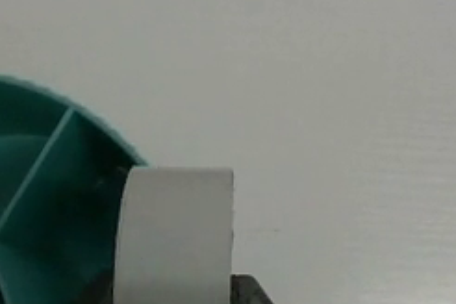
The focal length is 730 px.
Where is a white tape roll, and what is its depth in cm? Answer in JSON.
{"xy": [173, 264], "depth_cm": 13.1}
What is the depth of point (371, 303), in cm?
27.8
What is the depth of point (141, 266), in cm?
13.1
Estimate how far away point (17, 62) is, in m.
0.301
